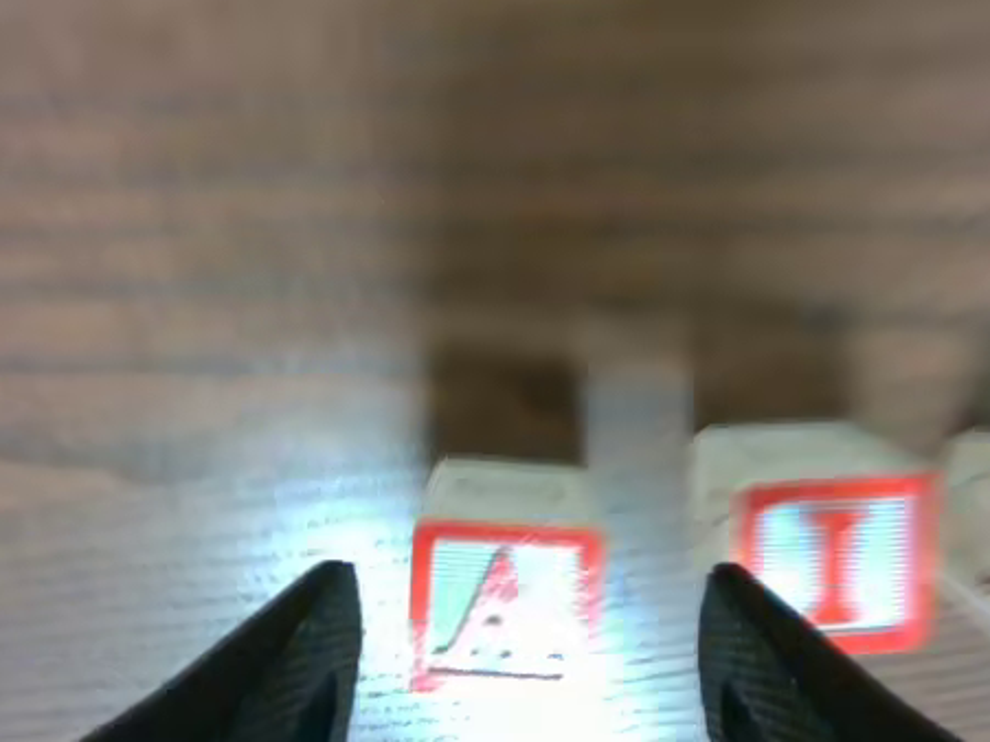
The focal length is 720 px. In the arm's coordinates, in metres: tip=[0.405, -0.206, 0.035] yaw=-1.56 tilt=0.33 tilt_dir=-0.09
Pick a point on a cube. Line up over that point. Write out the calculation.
Cube: pixel (501, 602)
Going straight down, the gripper lands at: (513, 552)
Gap right in the image ≈ -0.001 m
Gap up in the image ≈ -0.008 m
Image right, in the arm's axes = (cos(yaw), sin(yaw)) = (cos(-1.56), sin(-1.56)) = (0.011, -1.000)
Image up, in the arm's axes = (-sin(yaw), cos(yaw)) = (1.000, 0.011)
Move = gap right × image right + gap up × image up = -0.001 × (0.011, -1.000) + (-0.008) × (1.000, 0.011) = (-0.008, 0.001) m
Target = tip + move = (0.405, -0.206) + (-0.008, 0.001) = (0.397, -0.205) m
Distance to move = √((-0.008)² + 0.001²) = 0.008 m
Lined up already (within 0.02 m)? 0.008 < 0.02, so yes
